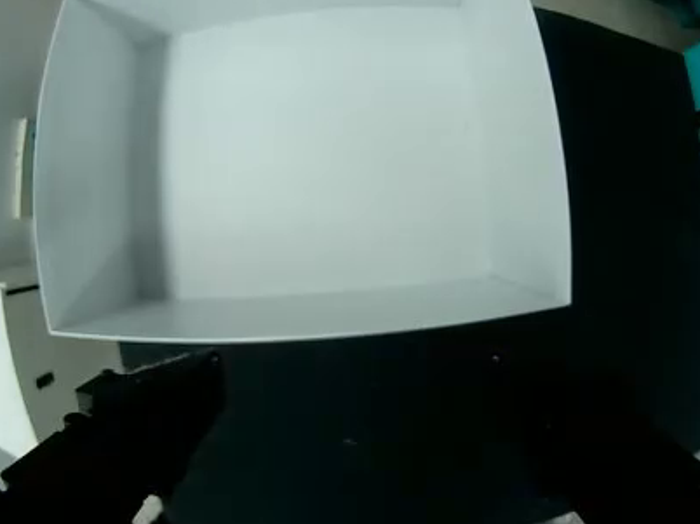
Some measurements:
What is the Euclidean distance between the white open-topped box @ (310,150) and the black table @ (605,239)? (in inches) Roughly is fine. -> approx. 13 inches
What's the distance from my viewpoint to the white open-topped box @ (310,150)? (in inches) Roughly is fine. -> approx. 13 inches
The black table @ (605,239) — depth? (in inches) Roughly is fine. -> approx. 14 inches
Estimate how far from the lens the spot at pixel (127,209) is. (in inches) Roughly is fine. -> approx. 13 inches
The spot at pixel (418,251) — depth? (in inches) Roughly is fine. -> approx. 13 inches
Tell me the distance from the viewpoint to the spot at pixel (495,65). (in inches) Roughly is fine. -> approx. 10 inches
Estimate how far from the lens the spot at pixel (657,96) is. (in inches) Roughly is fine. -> approx. 13 inches
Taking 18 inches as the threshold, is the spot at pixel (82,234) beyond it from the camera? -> nope
